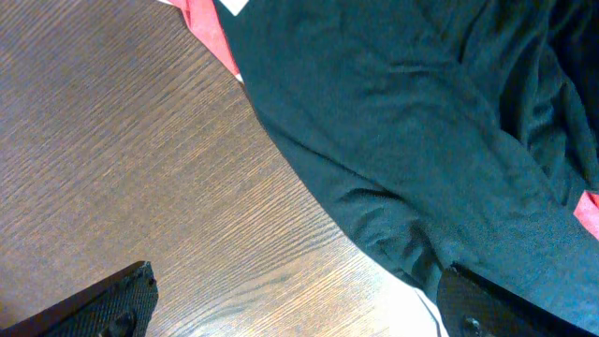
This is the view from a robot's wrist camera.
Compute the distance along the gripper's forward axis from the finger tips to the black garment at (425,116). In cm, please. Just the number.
17.0

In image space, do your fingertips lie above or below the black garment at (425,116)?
below

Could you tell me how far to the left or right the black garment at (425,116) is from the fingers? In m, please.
0.103 to the right

